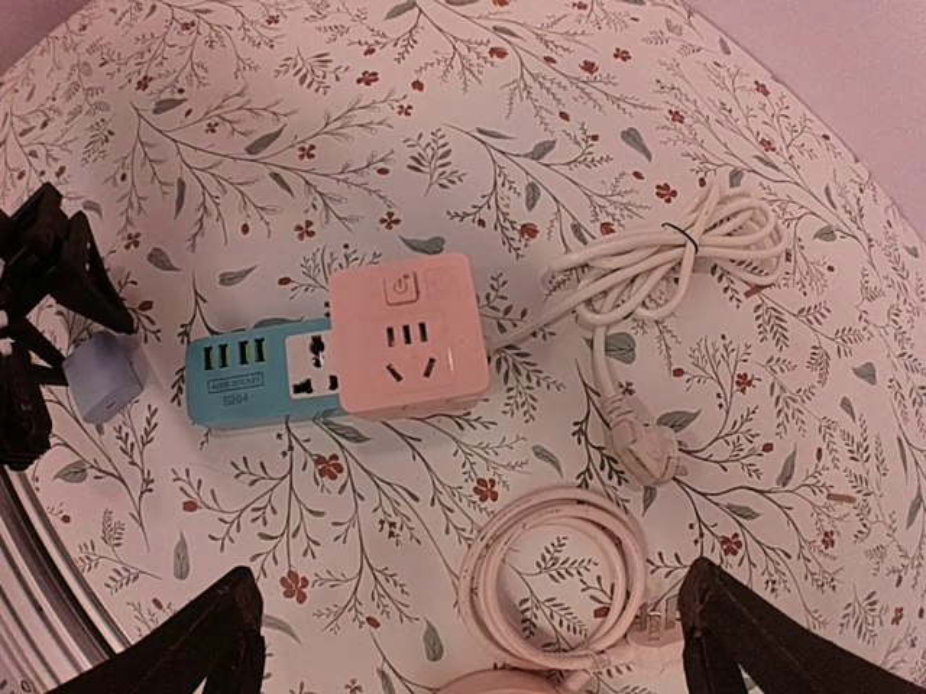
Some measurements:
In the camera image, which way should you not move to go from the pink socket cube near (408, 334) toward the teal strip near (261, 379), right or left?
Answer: Right
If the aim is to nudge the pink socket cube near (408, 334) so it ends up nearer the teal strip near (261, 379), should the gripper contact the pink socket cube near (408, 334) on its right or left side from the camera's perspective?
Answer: Right
